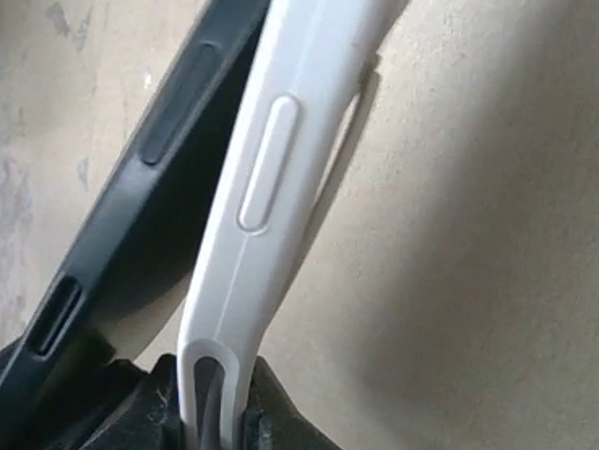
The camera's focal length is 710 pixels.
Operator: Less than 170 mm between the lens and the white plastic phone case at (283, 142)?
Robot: Yes
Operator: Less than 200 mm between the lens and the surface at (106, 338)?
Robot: Yes
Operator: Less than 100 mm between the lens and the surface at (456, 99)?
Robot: No
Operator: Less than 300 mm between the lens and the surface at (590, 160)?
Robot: Yes
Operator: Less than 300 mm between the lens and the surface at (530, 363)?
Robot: Yes
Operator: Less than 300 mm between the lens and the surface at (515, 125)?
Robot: Yes
